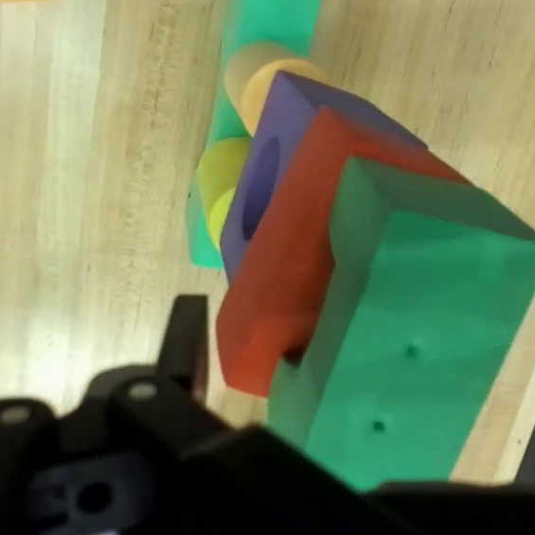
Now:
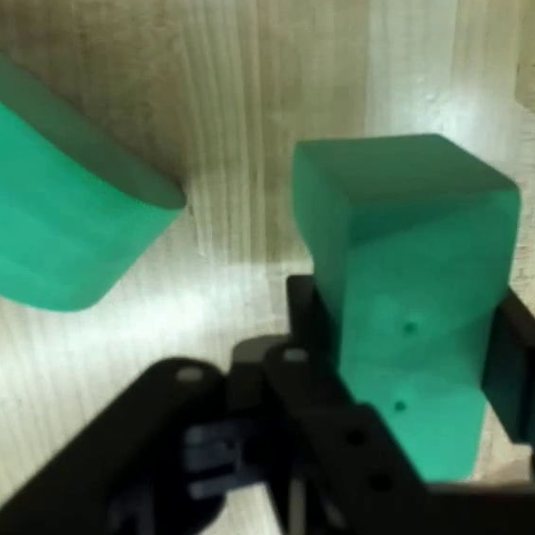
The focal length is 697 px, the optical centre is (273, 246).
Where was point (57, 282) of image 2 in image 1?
out of view
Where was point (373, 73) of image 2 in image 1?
[49, 137]
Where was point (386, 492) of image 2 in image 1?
on the gripper
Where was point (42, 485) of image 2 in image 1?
on the gripper
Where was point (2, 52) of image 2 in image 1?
out of view
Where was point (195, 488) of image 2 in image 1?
on the gripper
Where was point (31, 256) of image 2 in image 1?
out of view
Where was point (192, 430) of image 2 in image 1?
on the gripper
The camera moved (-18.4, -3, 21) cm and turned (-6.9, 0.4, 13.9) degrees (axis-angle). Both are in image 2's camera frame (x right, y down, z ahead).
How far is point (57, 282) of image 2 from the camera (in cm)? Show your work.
Match in image 1: out of view, so can't triangulate
Estimated depth ≈ 16.4 cm
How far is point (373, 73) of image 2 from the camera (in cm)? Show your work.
Match in image 1: (49, 137)
Lens distortion: small
Corrected for the turn = (49, 137) rotated by (6.9, -0.4, -13.9) degrees = (8, 109)
Parallax in x = 8 - 373 = -365 px
Pixels from centre = 8 - 273 = -265 px
Depth = (focal length · move right - pixels from centre · move ahead) / parallax = (697 · (-18.4) - (-265) · 21) / (-365) = (-12824.8 - (-5565)) / (-365) = -7259.8 / (-365) = 19.9 cm
